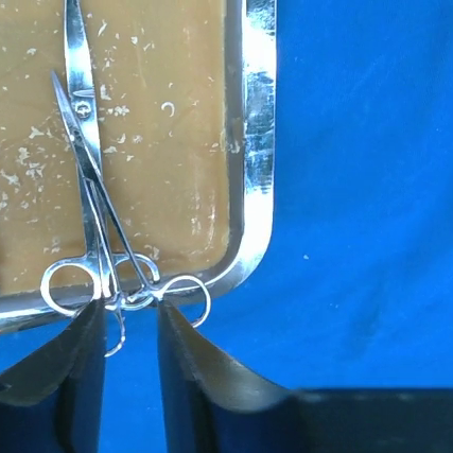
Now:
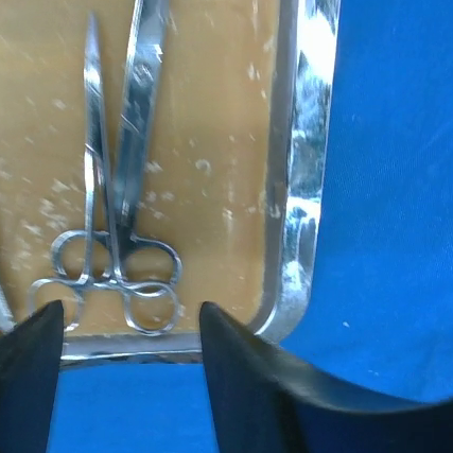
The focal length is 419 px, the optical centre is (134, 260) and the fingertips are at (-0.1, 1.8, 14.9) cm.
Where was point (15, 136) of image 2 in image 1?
out of view
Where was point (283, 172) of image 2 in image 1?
[239, 109]
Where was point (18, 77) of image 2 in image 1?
out of view
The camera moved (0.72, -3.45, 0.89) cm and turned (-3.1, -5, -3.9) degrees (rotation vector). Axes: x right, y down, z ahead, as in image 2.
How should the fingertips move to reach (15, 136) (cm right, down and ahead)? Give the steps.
In image 1: out of view, so can't triangulate
Estimated depth ≈ 15.2 cm
Right of the camera = (x - centre x) * depth / focal length = (15 - 134) * 15.2 / 419 = -4.3 cm
Down from the camera = (y - centre y) * depth / focal length = (136 - 260) * 15.2 / 419 = -4.5 cm
Offset = (right, down, depth) - fingertips = (-4.3, -4.5, 15.2) - (-0.1, 1.8, 14.9) = (-4.2, -6.3, 0.3) cm
Would the fingertips close on that exact spot? no
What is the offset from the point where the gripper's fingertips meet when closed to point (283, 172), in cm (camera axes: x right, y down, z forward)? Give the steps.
In image 1: (239, 109)
Lens distortion: small
Corrected for the turn = (239, 109) rotated by (3.1, 5, 3.9) degrees = (293, 87)
Parallax in y = 87 - 172 = -85 px
Pixels from centre = 87 - 260 = -173 px
Depth = (focal length * move down - pixels from centre * move ahead) / parallax = (419 * (-3.45) - (-173) * 0.89) / (-85) = (-1445.55 - (-153.97)) / (-85) = -1291.58 / (-85) = 15.2 cm
Right of the camera = (x - centre x) * depth / focal length = (283 - 134) * 15.2 / 419 = 5.4 cm
Down from the camera = (y - centre y) * depth / focal length = (172 - 260) * 15.2 / 419 = -3.2 cm
Offset = (right, down, depth) - fingertips = (5.4, -3.2, 15.2) - (-0.1, 1.8, 14.9) = (5.5, -5.0, 0.3) cm
Would the fingertips close on that exact spot? no
